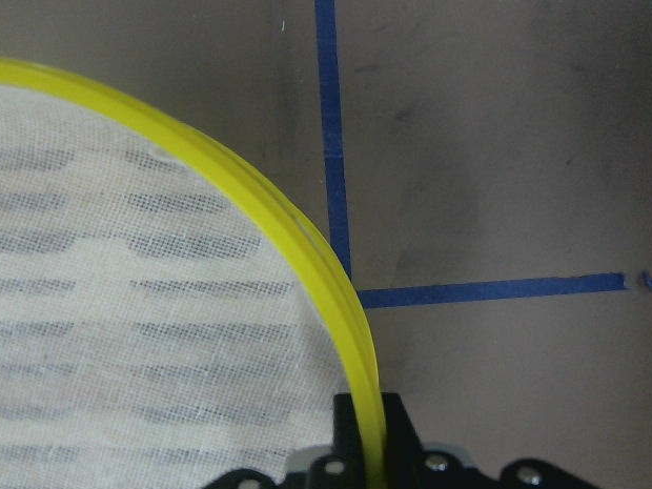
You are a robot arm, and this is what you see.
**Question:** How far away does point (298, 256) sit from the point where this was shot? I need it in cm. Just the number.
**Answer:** 13.0

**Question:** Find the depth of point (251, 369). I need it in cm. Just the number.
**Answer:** 17.3

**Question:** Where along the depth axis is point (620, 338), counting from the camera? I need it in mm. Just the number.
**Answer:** 267

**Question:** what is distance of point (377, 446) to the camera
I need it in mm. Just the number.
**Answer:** 132

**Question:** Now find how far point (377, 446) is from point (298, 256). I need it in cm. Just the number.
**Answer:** 5.6

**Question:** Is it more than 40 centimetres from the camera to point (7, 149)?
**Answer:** no

